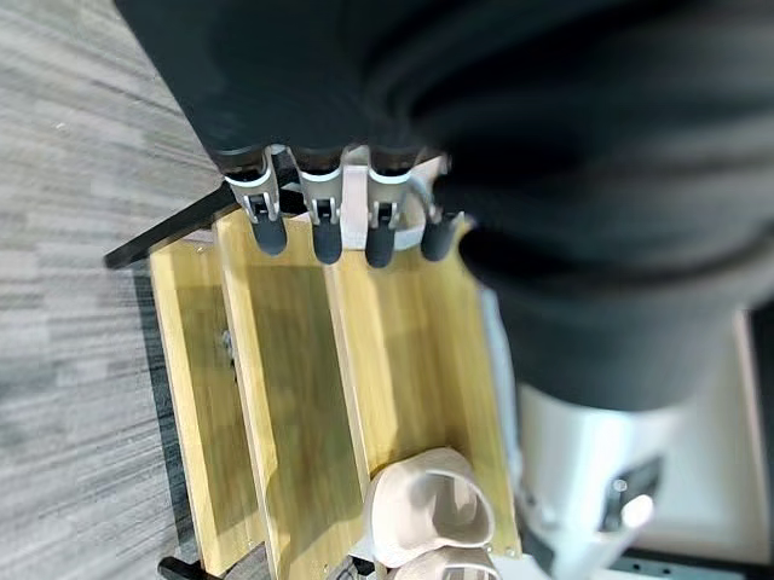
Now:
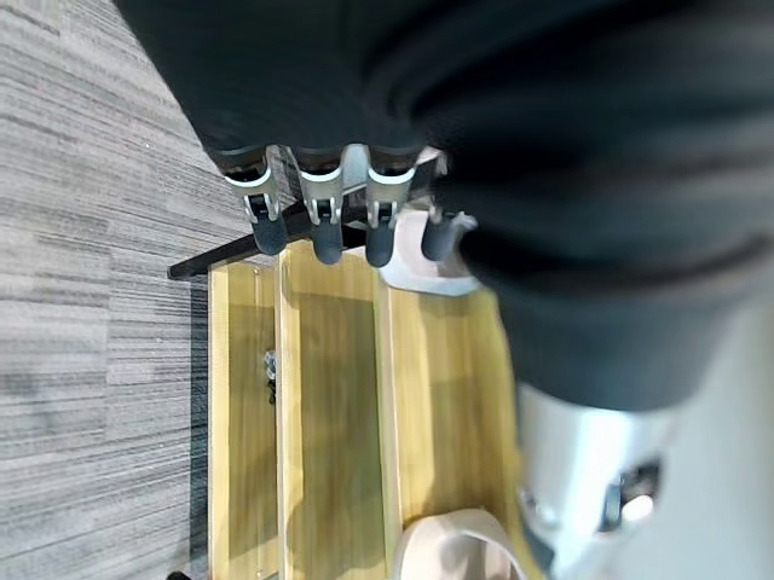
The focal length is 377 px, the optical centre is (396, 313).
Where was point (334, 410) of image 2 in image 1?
[299, 380]
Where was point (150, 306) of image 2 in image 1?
[91, 300]
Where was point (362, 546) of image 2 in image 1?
[342, 501]
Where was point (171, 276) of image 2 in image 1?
[108, 265]
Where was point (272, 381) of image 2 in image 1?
[233, 361]
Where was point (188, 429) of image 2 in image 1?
[155, 420]
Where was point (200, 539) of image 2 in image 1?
[185, 523]
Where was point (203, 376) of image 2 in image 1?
[161, 365]
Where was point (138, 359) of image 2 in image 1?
[87, 357]
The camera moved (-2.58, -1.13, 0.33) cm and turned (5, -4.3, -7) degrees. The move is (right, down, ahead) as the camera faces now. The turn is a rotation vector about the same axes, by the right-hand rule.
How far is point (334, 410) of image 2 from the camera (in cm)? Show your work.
In image 1: (299, 380)
Lens distortion: small
Without the rotation = (299, 380) rotated by (-5, 4.3, 7) degrees = (318, 402)
Disparity in x = 318 - 334 = -16 px
Pixels from centre = 318 - 396 = -78 px
Depth = (focal length * move right - pixels from centre * move ahead) / disparity = (377 * (-2.58) - (-78) * 0.33) / (-16) = (-972.66 - (-25.74)) / (-16) = -946.92 / (-16) = 59.2 cm
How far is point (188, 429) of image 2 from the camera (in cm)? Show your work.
In image 1: (155, 420)
Lens distortion: small
Without the rotation = (155, 420) rotated by (-5, 4.3, 7) degrees = (175, 422)
Disparity in x = 175 - 188 = -13 px
Pixels from centre = 175 - 396 = -221 px
Depth = (focal length * move right - pixels from centre * move ahead) / disparity = (377 * (-2.58) - (-221) * 0.33) / (-13) = (-972.66 - (-72.93)) / (-13) = -899.73 / (-13) = 69.2 cm
